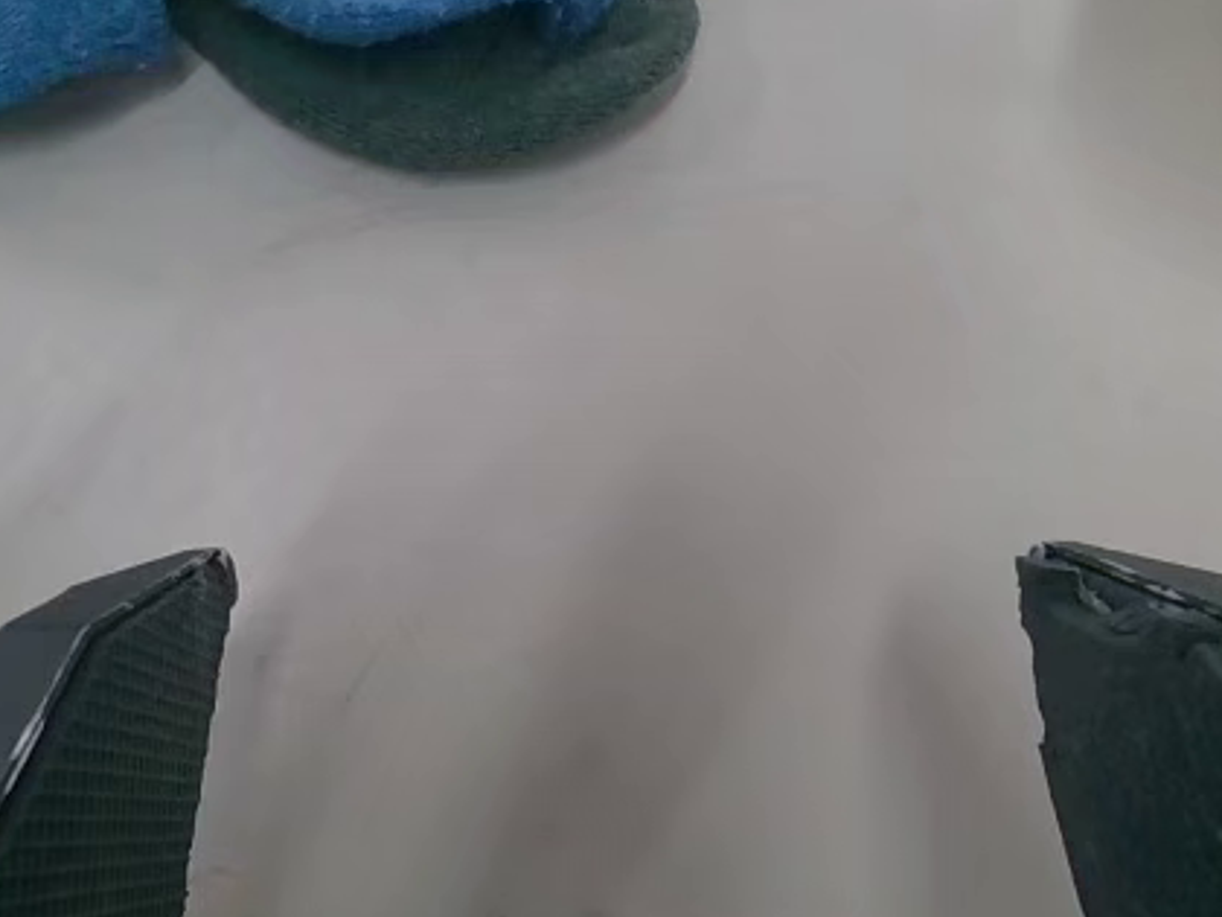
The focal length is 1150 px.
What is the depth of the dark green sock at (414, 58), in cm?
17.1
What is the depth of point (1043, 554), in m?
0.10
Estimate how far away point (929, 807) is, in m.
0.12
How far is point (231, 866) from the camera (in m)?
0.11
